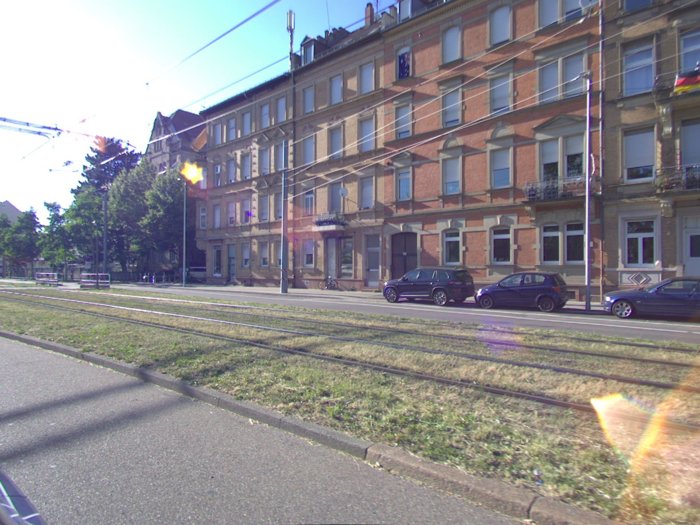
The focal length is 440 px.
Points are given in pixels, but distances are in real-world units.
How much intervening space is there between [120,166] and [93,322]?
59000 millimetres

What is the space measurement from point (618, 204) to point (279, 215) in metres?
22.8

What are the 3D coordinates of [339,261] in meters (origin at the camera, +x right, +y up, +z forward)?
(-0.72, 0.09, 30.01)

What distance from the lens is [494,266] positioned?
22820 mm

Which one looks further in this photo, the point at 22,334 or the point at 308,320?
the point at 308,320

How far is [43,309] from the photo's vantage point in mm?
14757

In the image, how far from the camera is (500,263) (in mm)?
22680

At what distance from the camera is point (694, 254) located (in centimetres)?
1802

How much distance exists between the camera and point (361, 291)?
2829 centimetres

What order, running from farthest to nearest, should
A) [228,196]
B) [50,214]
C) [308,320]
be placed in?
1. [50,214]
2. [228,196]
3. [308,320]

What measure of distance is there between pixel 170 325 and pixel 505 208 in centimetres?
1732

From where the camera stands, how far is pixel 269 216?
34569 millimetres

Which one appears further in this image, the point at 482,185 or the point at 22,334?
the point at 482,185

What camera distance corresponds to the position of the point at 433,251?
24958 mm

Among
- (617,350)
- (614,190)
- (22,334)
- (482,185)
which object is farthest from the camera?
(482,185)

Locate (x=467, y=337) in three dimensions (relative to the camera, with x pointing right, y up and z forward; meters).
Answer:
(2.33, -1.44, 8.73)

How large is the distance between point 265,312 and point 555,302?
35.7ft

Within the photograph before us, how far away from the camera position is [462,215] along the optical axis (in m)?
23.7

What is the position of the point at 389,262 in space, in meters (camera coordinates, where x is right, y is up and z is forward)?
(2.45, 0.01, 27.06)

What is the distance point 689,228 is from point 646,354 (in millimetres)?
14566

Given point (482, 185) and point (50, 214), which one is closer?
point (482, 185)

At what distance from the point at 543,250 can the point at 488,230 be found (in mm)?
2864

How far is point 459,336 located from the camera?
8.82m
